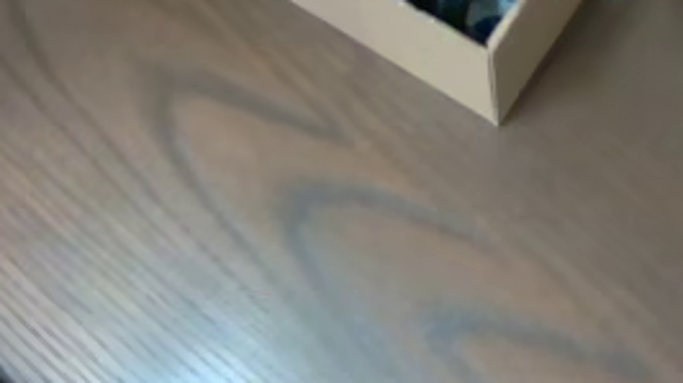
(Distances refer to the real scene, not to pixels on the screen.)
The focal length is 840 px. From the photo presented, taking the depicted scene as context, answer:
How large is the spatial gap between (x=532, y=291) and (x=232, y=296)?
0.498ft

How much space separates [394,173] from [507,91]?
0.243 ft

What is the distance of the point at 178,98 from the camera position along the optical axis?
0.467 metres

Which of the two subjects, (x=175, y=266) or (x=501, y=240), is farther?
(x=175, y=266)

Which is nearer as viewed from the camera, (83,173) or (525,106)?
(525,106)

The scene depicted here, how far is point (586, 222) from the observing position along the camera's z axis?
407mm

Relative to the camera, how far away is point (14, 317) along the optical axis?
1.510 feet

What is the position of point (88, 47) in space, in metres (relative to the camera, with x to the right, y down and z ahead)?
(-0.130, -0.075, 0.484)

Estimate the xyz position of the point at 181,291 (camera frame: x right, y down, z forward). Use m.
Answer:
(-0.078, 0.052, 0.444)

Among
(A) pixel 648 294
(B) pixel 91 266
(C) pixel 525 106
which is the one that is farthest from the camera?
(B) pixel 91 266

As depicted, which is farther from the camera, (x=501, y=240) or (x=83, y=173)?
(x=83, y=173)

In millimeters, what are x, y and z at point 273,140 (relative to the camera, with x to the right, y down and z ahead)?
(-32, -26, 452)

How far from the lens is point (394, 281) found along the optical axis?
42.2cm

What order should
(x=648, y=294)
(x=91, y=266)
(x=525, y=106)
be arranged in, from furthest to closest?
(x=91, y=266) > (x=525, y=106) > (x=648, y=294)

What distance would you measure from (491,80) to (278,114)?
0.130 m

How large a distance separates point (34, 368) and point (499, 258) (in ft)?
0.790

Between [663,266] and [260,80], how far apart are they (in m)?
0.230

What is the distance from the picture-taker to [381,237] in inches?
16.86

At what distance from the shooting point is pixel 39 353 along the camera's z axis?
45.3cm

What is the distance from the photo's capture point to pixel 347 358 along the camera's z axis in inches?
16.48

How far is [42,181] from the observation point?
0.473m

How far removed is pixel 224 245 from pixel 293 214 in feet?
0.126

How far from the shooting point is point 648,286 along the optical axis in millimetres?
394
